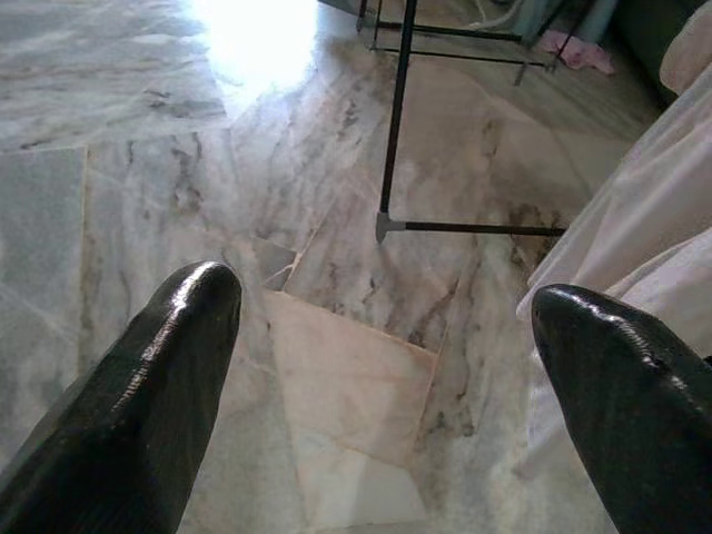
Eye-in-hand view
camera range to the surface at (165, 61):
44 inches
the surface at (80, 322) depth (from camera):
29 inches
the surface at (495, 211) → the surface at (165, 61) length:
35 inches
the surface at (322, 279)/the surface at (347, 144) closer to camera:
the surface at (322, 279)
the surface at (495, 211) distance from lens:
38 inches
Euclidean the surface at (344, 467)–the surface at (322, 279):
13 inches
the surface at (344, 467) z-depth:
26 inches
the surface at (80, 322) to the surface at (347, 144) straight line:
25 inches
